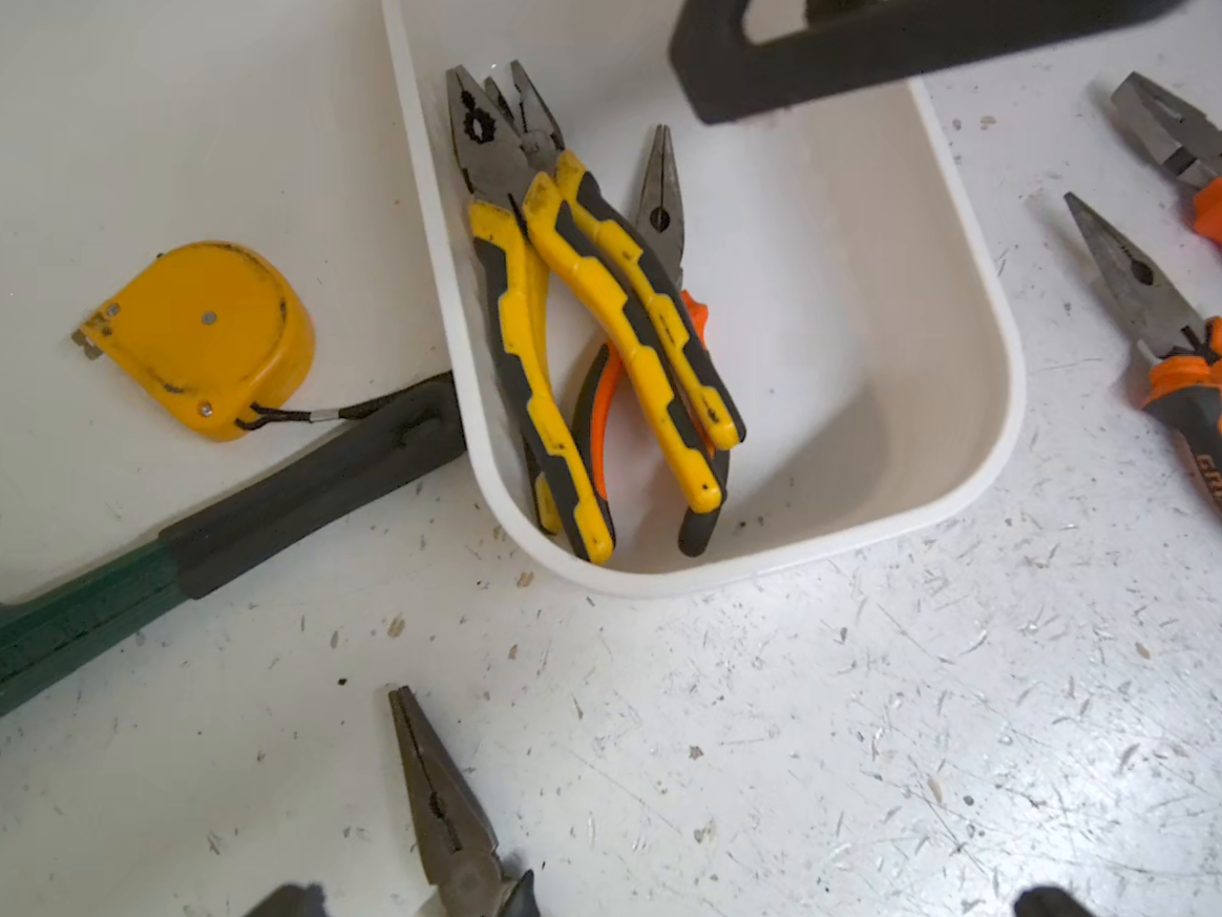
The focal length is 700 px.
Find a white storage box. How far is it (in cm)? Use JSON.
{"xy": [860, 339], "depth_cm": 27.7}
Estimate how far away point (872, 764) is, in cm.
24.0
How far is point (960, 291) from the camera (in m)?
0.223
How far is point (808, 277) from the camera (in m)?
0.282
